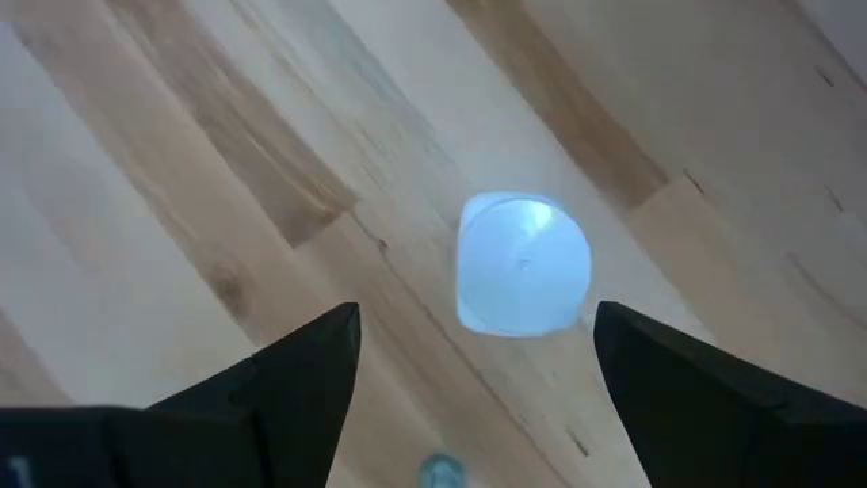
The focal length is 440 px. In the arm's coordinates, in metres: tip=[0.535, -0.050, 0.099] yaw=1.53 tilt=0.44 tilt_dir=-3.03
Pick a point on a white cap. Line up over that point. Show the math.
White cap: at (522, 243)
Where the gripper would land: (481, 317)
Error right in the image ≈ 0.012 m
Error up in the image ≈ 0.021 m
Image right, in the arm's axes = (cos(yaw), sin(yaw)) = (cos(1.53), sin(1.53)) = (0.041, 0.999)
Image up, in the arm's axes = (-sin(yaw), cos(yaw)) = (-0.999, 0.041)
Move = error right * image right + error up * image up = 0.012 * (0.041, 0.999) + 0.021 * (-0.999, 0.041) = (-0.020, 0.013) m
Goal = tip + move = (0.535, -0.050) + (-0.020, 0.013) = (0.515, -0.037) m
Length of the move = sqrt((-0.020)^2 + 0.013^2) = 0.024 m
Lined up to begin with (within 0.02 m)? 0.024 >= 0.02, so no
